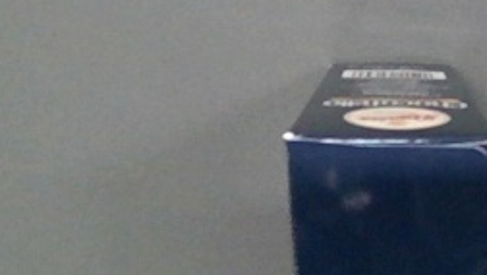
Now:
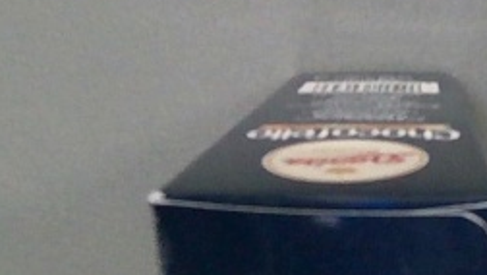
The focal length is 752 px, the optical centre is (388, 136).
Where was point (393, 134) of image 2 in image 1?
moved
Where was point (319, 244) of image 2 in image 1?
moved
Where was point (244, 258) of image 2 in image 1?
moved
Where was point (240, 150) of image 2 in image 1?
moved
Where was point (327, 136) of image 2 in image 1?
moved
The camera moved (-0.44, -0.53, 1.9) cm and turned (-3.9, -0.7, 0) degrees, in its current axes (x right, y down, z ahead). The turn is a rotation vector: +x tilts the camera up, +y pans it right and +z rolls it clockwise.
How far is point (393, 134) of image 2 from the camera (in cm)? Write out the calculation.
Same point in image 1: it moved, so can't triangulate
Depth by eye ≈ 12.5 cm
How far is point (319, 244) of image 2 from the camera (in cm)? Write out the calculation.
Same point in image 1: it moved, so can't triangulate
Depth by eye ≈ 9.2 cm
